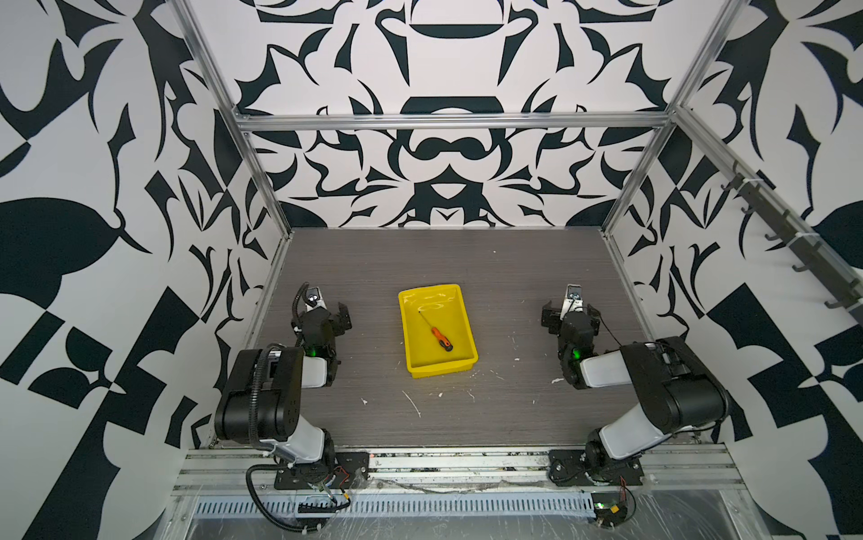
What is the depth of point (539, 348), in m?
0.938
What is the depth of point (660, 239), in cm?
100.2
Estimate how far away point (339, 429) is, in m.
0.819
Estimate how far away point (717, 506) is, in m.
0.721
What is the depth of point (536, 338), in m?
0.947
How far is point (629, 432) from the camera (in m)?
0.582
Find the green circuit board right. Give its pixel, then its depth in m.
(610, 510), 0.712 m
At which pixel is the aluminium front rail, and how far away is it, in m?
(709, 469), 0.766 m
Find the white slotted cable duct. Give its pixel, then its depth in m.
(549, 505), 0.716 m
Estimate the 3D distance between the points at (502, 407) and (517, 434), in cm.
6.8
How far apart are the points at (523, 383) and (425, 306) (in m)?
0.344
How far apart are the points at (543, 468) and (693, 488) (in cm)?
31.4
